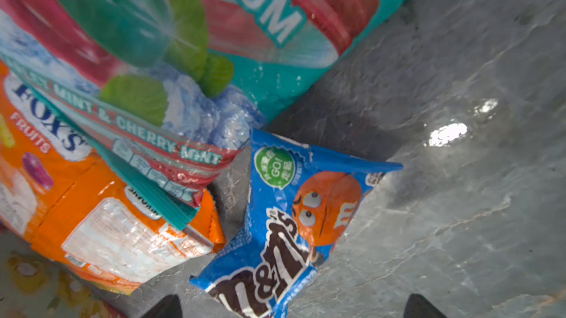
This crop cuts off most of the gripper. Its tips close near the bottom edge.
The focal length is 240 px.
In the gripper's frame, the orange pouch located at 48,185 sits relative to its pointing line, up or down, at 1.1 inches up.
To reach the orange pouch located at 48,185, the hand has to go left.
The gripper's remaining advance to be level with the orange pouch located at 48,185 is 1.6 inches.
